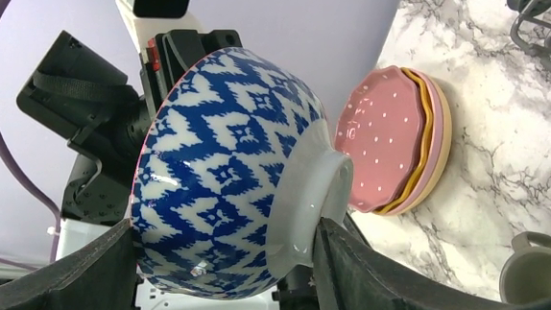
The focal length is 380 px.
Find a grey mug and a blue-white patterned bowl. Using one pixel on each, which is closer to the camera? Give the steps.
Grey mug: at (526, 271), depth ~ 29.9 cm
Blue-white patterned bowl: at (240, 169), depth ~ 12.5 cm
Compare the depths: 12.5 < 29.9
Closer: blue-white patterned bowl
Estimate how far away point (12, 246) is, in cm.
76.4
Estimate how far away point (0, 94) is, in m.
0.626
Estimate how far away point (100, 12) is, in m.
0.587
